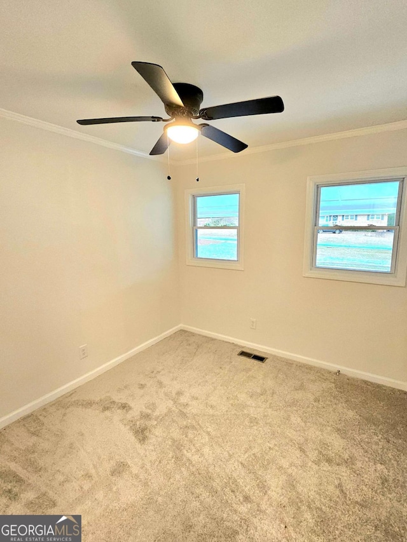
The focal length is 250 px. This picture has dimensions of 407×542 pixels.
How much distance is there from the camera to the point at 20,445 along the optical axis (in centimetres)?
187

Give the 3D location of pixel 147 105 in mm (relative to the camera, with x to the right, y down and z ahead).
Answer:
(-399, -1191, 1810)

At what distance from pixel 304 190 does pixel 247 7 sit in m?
1.89

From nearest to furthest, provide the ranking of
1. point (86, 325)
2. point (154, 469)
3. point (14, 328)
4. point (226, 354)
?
point (154, 469) < point (14, 328) < point (86, 325) < point (226, 354)

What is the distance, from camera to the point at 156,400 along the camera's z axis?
2.34 m

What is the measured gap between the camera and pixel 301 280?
2.85 metres

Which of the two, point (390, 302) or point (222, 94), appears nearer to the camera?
point (222, 94)

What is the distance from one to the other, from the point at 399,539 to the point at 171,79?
110 inches

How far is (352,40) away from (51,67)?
1561mm

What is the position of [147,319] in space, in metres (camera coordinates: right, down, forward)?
(-0.75, 0.64, 3.34)

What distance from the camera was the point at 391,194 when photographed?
2354 mm

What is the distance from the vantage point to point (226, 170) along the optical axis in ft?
10.3

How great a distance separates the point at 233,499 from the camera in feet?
4.84

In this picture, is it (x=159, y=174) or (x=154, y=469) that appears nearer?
(x=154, y=469)

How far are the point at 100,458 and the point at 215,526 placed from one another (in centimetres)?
89

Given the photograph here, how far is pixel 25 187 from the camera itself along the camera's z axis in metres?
2.07

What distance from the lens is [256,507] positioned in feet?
4.70

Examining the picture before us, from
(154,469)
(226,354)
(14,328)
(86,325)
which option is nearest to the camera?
(154,469)

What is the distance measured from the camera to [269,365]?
292 centimetres

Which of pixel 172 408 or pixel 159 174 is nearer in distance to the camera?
pixel 172 408

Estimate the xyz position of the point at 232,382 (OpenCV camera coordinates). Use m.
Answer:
(0.30, 1.15, 2.60)

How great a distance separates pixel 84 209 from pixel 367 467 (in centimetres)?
307

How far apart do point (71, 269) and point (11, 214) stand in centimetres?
66
